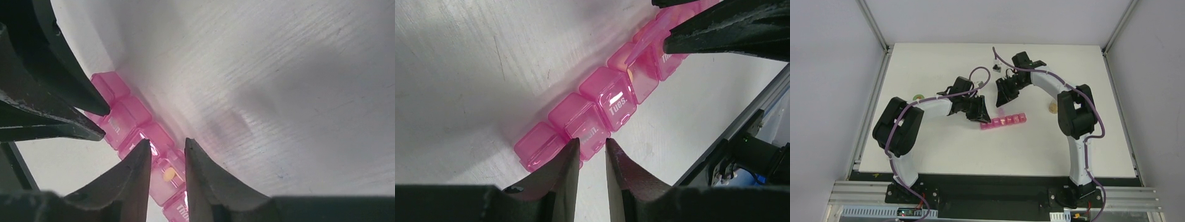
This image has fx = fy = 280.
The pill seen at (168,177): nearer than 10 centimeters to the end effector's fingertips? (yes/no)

Yes

